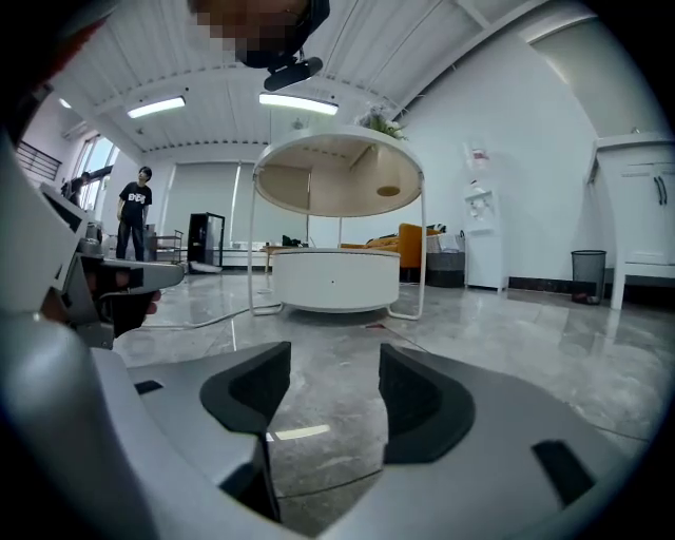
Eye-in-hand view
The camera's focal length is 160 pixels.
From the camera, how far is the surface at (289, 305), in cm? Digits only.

41.5

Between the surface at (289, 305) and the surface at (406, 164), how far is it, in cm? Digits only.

49.3

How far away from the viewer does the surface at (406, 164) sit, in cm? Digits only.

36.0

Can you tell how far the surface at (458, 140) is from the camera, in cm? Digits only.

123.3

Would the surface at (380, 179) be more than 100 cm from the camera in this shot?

No

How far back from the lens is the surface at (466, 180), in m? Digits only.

1.073

